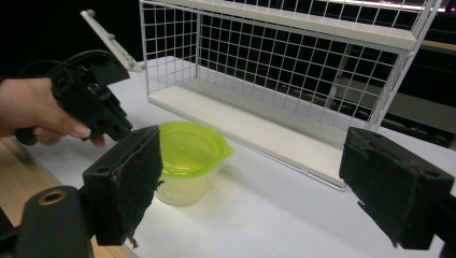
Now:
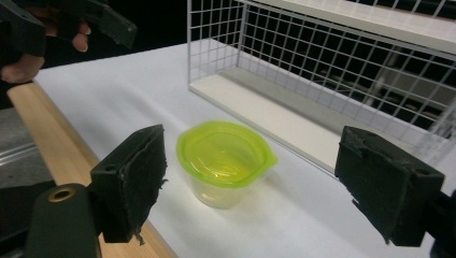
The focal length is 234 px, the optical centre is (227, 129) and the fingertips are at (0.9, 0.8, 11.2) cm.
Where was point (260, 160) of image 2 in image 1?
[217, 152]
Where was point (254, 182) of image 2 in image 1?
[213, 173]
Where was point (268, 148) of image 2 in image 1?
[224, 142]
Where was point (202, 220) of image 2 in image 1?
[164, 219]
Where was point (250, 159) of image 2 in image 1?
[207, 153]
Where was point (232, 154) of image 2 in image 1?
[190, 149]
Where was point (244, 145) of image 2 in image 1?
[201, 141]
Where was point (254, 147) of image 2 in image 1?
[210, 142]
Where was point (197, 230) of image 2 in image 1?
[159, 229]
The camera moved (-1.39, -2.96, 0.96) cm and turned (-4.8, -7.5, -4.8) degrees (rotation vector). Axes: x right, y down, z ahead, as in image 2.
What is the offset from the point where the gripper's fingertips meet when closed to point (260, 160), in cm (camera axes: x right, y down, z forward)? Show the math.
Same point in image 1: (217, 152)
Lens distortion: small
Corrected for the turn = (217, 152) rotated by (4.8, 7.5, 4.8) degrees = (247, 133)
Disparity in y = 133 - 160 = -27 px
Pixels from centre = 133 - 129 = 4 px
Depth = (focal length · move down - pixels from centre · move ahead) / disparity = (234 · (-2.96) - 4 · 0.96) / (-27) = (-692.64 - 3.84) / (-27) = -696.48 / (-27) = 25.8 cm
Right of the camera = (x - centre x) · depth / focal length = (260 - 227) · 25.8 / 234 = 3.6 cm
Down from the camera = (y - centre y) · depth / focal length = (160 - 129) · 25.8 / 234 = 3.4 cm
Offset = (right, down, depth) - fingertips = (3.6, 3.4, 25.8) - (0.9, 0.8, 11.2) = (2.7, 2.6, 14.6) cm
If I closed now, would that point be between the fingertips? no
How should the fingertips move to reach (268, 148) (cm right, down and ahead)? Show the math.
Same point in image 1: (224, 142)
Lens distortion: small
Corrected for the turn = (224, 142) rotated by (4.8, 7.5, 4.8) degrees = (254, 123)
Disparity in y = 123 - 148 = -25 px
Pixels from centre = 123 - 129 = -6 px
Depth = (focal length · move down - pixels from centre · move ahead) / disparity = (234 · (-2.96) - (-6) · 0.96) / (-25) = (-692.64 - (-5.76)) / (-25) = -686.88 / (-25) = 27.5 cm
Right of the camera = (x - centre x) · depth / focal length = (268 - 227) · 27.5 / 234 = 4.8 cm
Down from the camera = (y - centre y) · depth / focal length = (148 - 129) · 27.5 / 234 = 2.2 cm
Offset = (right, down, depth) - fingertips = (4.8, 2.2, 27.5) - (0.9, 0.8, 11.2) = (3.9, 1.4, 16.3) cm
If I closed now, would that point be between the fingertips? no
